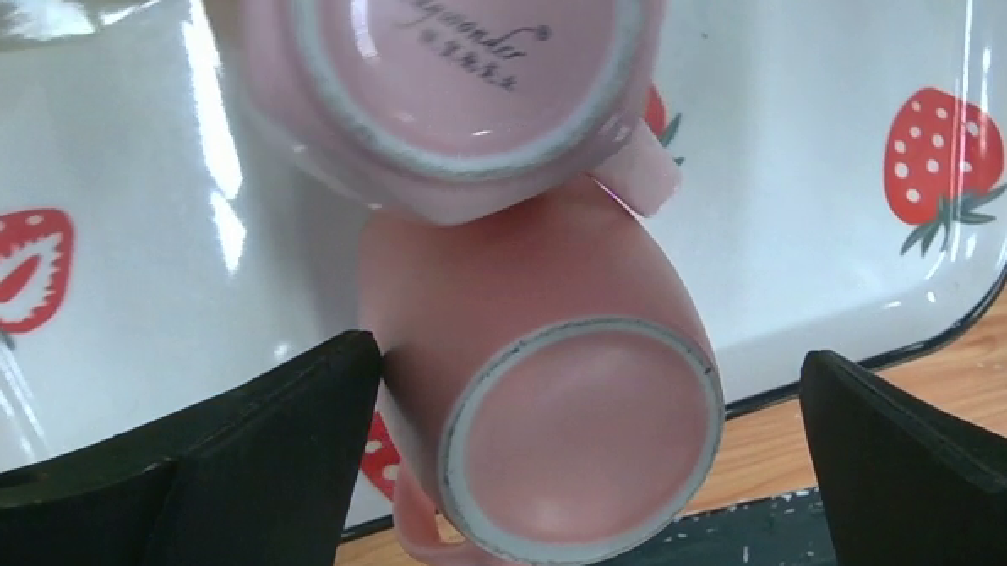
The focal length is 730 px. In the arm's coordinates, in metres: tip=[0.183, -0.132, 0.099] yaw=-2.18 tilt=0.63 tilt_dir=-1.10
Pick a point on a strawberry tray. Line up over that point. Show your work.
Strawberry tray: at (87, 205)
Where the gripper would land: (587, 355)
Error right in the image ≈ -0.110 m
Error up in the image ≈ 0.017 m
Image right, in the arm's axes = (cos(yaw), sin(yaw)) = (cos(-2.18), sin(-2.18)) = (-0.572, -0.820)
Image up, in the arm's axes = (-sin(yaw), cos(yaw)) = (0.820, -0.572)
Move = error right · image right + error up · image up = -0.110 · (-0.572, -0.820) + 0.017 · (0.820, -0.572) = (0.077, 0.080) m
New position = tip + move = (0.183, -0.132) + (0.077, 0.080) = (0.260, -0.052) m
Distance to move = √(0.077² + 0.080²) = 0.111 m
Lined up to begin with (within 0.02 m)? 0.111 ≥ 0.02, so no
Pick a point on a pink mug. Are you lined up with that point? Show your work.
Pink mug: at (549, 399)
Where the gripper would land: (587, 355)
Error right in the image ≈ -0.013 m
Error up in the image ≈ 0.001 m
Image right, in the arm's axes = (cos(yaw), sin(yaw)) = (cos(-2.18), sin(-2.18)) = (-0.572, -0.820)
Image up, in the arm's axes = (-sin(yaw), cos(yaw)) = (0.820, -0.572)
Move = error right · image right + error up · image up = -0.013 · (-0.572, -0.820) + 0.001 · (0.820, -0.572) = (0.008, 0.010) m
New position = tip + move = (0.183, -0.132) + (0.008, 0.010) = (0.191, -0.122) m
Distance to move = √(0.008² + 0.010²) = 0.013 m
Lined up (within 0.02 m)? 0.013 < 0.02, so yes
